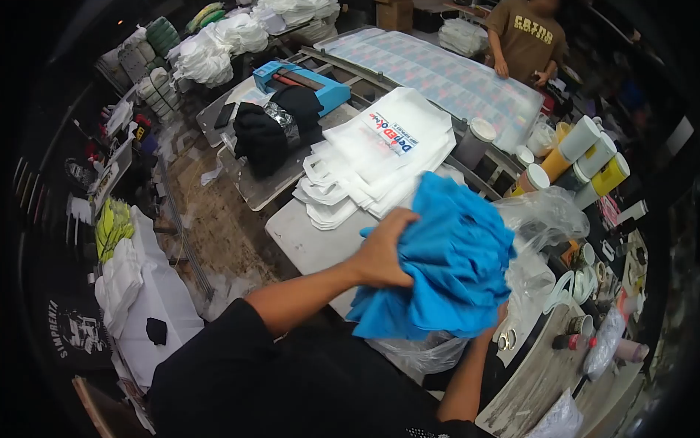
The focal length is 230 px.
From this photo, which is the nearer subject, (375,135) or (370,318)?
(370,318)

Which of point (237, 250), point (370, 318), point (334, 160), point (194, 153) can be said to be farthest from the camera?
point (194, 153)

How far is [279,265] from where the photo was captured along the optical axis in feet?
4.967

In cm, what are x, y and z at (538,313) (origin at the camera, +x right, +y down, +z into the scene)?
(61.2, 31.7, 50.6)

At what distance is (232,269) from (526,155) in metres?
1.908

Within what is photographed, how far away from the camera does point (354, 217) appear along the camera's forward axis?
0.670 m

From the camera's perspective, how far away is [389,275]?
0.969ft

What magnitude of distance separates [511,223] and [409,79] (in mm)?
824

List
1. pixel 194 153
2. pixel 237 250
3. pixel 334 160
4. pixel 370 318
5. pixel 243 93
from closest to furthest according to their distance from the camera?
pixel 370 318 < pixel 334 160 < pixel 243 93 < pixel 237 250 < pixel 194 153

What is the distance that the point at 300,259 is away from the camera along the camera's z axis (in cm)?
64.3

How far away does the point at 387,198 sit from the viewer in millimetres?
657

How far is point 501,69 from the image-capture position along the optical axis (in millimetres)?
848

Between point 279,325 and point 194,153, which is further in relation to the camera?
point 194,153

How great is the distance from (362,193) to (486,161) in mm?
1218

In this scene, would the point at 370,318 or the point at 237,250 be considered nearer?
the point at 370,318

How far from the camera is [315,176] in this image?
0.706m

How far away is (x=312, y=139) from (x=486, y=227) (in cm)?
64.6

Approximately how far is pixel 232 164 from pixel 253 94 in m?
0.448

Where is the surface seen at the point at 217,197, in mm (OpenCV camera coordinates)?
(-1196, -189, 1794)

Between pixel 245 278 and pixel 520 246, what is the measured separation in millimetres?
1604

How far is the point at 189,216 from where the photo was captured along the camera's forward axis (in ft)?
5.615

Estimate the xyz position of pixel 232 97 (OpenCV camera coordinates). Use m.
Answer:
(-0.659, -0.667, 1.010)

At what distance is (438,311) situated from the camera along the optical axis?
26.0 cm
